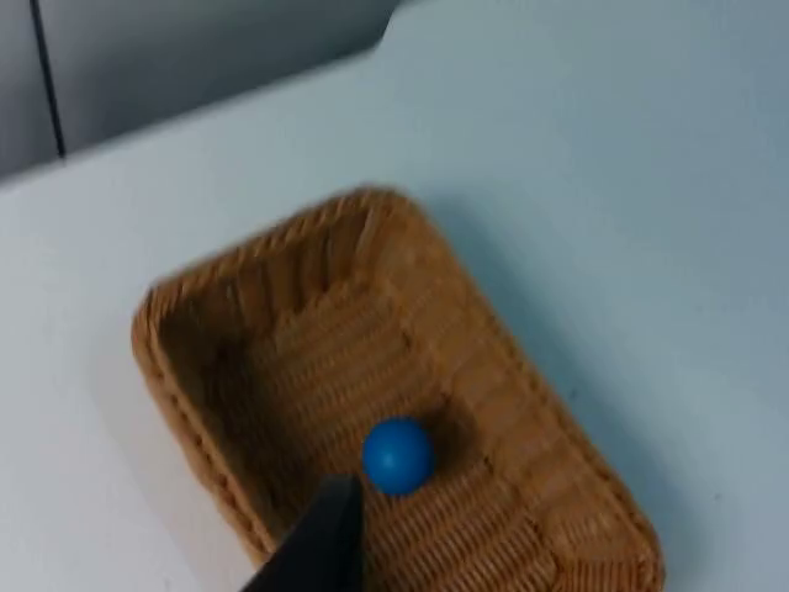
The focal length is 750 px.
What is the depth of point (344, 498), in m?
0.10
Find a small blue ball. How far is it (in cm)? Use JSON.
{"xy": [398, 449], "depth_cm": 45.5}
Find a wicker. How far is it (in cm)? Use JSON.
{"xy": [343, 321], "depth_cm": 51.6}
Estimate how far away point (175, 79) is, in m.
0.59
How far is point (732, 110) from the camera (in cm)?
71.7
